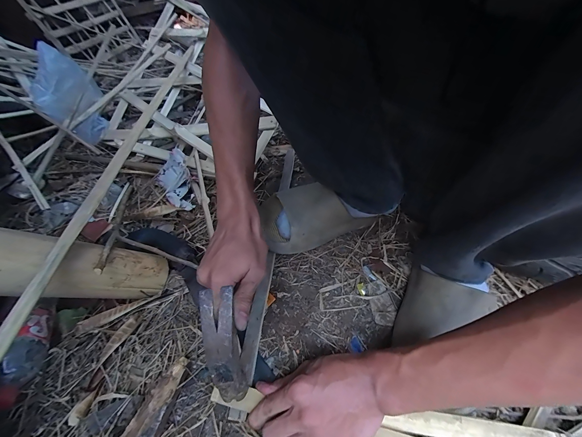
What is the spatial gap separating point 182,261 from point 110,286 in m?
0.100

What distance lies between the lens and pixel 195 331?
36.1 centimetres

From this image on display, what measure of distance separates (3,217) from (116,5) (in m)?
1.155

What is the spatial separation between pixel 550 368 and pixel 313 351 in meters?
0.231

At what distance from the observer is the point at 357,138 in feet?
0.988

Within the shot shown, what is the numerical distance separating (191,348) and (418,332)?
0.946 feet

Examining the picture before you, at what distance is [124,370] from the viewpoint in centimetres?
32.9

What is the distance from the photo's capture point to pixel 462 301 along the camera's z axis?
1.010 ft

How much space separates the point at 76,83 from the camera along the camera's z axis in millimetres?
600

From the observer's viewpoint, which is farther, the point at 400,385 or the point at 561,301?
the point at 400,385

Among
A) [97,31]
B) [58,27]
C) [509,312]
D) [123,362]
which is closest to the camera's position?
[509,312]

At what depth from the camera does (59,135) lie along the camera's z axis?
0.564 meters

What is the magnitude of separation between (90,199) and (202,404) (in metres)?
0.306

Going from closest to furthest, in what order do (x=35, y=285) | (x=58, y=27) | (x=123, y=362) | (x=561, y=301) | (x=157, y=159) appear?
(x=561, y=301) → (x=35, y=285) → (x=123, y=362) → (x=157, y=159) → (x=58, y=27)

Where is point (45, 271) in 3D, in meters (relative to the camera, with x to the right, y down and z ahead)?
(-0.274, 0.059, 0.288)

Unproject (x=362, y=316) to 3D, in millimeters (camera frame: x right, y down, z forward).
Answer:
(101, 140, 367)

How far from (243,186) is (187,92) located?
2.452 ft

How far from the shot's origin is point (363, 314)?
0.369m

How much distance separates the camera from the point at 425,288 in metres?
0.336

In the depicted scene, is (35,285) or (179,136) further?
(179,136)

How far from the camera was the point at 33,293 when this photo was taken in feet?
0.881

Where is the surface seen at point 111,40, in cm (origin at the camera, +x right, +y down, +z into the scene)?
(-77.7, -76.7, 111.4)

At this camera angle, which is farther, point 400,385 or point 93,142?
point 93,142
